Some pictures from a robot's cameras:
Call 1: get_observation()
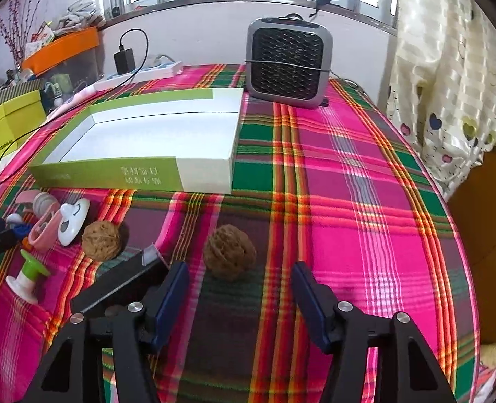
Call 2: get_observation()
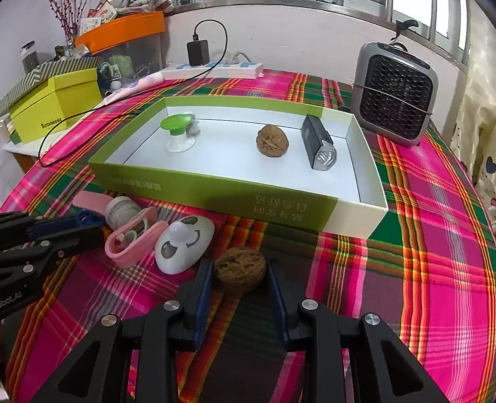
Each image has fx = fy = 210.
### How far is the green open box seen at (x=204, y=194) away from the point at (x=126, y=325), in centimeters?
9.6 cm.

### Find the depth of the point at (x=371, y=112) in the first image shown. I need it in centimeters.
31.3 cm.

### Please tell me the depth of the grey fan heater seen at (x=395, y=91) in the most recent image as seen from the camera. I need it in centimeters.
19.0 cm.

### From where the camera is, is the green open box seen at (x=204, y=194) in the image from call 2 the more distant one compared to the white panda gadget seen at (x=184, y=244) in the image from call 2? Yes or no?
Yes.

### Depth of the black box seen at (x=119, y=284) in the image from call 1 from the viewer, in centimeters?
8.7 cm.

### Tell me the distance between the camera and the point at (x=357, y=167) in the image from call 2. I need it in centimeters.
17.8 cm.

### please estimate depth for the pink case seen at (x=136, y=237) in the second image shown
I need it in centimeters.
12.5 cm.

